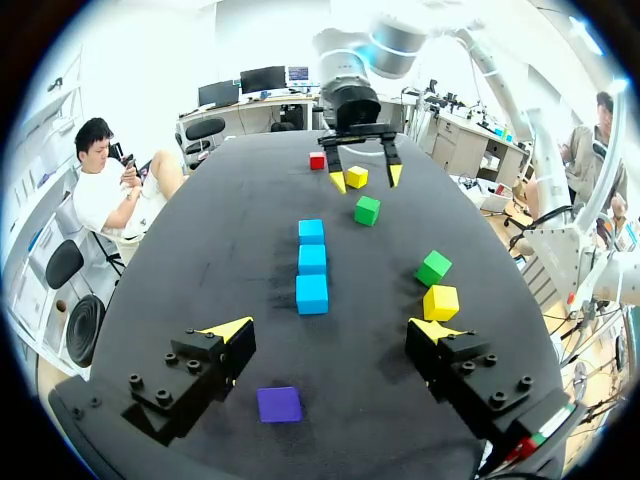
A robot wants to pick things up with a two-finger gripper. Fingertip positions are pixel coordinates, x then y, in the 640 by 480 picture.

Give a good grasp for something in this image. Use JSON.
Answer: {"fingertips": [[288, 300], [337, 297]]}

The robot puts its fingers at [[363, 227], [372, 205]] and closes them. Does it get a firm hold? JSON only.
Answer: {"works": true}

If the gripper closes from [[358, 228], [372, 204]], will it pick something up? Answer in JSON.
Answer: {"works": true}

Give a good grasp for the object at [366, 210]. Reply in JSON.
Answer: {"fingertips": [[350, 210], [382, 220]]}

